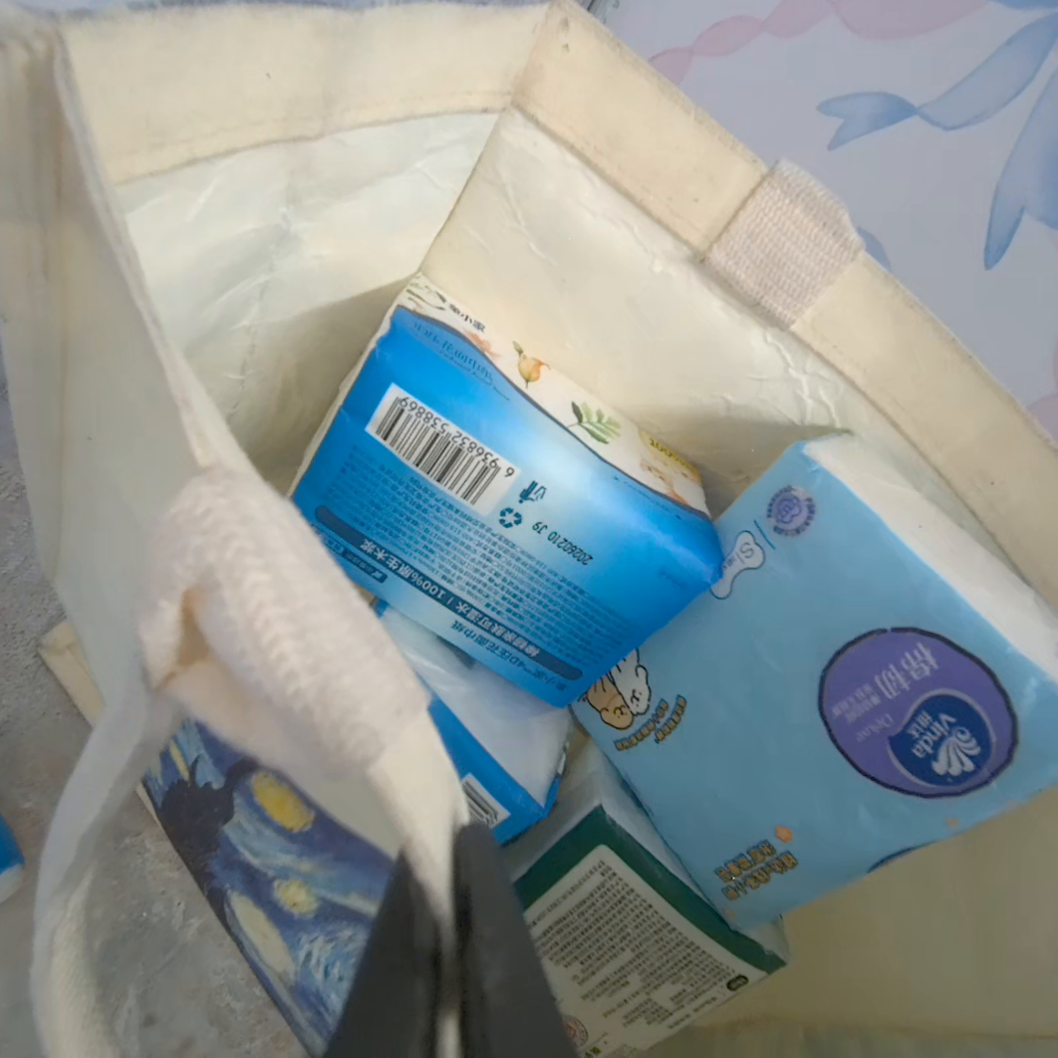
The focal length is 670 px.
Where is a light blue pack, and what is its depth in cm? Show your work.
Location: (873, 694)
Edges: (662, 833), (999, 561)
Size in the image = √((999 - 662)² + (833 - 561)²) = 433 px
Real size ≈ 13.9 cm
Distance = focal length · real size / size in the image = 670 · 13.9 / 433 = 21.5 cm
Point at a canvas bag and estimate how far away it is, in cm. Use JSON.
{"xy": [235, 158], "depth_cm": 13.6}
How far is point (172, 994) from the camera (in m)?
0.27
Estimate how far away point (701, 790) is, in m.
0.23
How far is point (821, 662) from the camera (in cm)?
20.4
